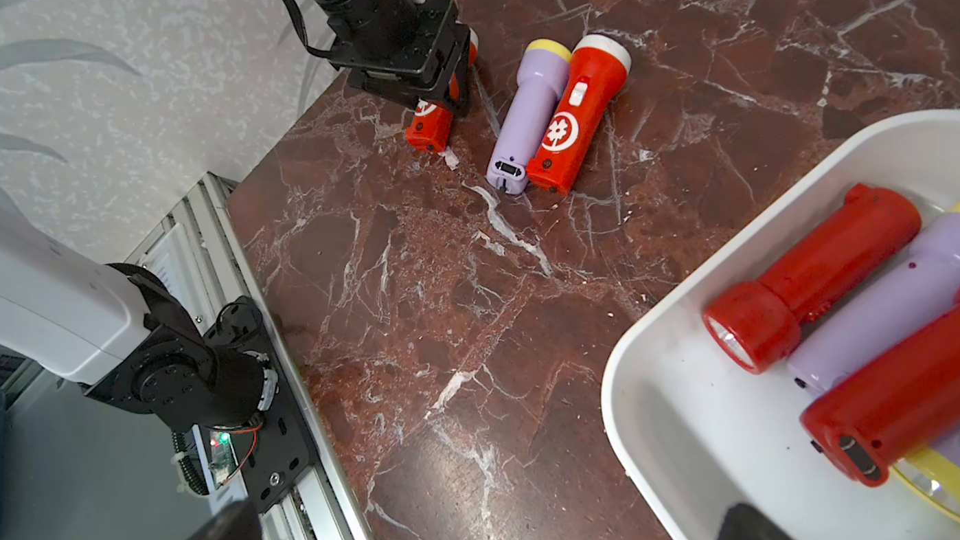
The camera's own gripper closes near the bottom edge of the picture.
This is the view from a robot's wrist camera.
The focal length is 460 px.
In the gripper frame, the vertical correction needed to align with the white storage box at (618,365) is 79 millimeters down.
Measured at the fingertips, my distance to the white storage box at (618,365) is 182 millimeters.
